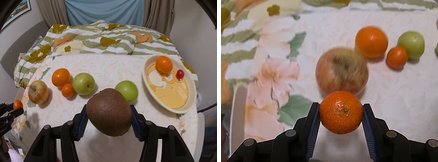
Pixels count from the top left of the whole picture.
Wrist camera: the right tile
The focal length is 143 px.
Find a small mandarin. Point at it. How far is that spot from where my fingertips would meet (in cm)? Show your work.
Where the fingertips would meet: pixel (341, 107), depth ≈ 13.1 cm
Small mandarin: pixel (341, 112), depth ≈ 9.8 cm
Forward = object depth - fingertip depth = 9.8 - 13.1 = -3.3 cm
Right of the fingertips ≈ 0.0 cm
Down from the fingertips ≈ -0.5 cm
Total distance = √(forward² + right² + down²) = √((-3.3)² + 0.0² + (-0.5)²) = 3.3 cm
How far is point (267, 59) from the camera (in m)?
0.239
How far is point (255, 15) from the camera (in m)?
0.553
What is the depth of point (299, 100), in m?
0.203
